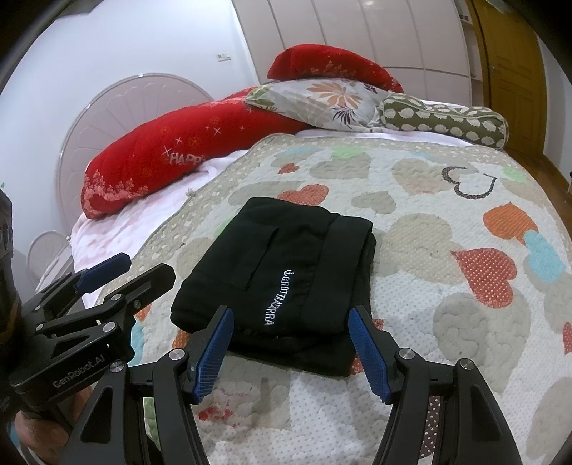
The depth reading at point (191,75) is 121.6 cm.
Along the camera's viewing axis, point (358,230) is 21.4 cm out.
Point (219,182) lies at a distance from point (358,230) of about 39.6 cm.
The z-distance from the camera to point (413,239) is 24.1 cm.
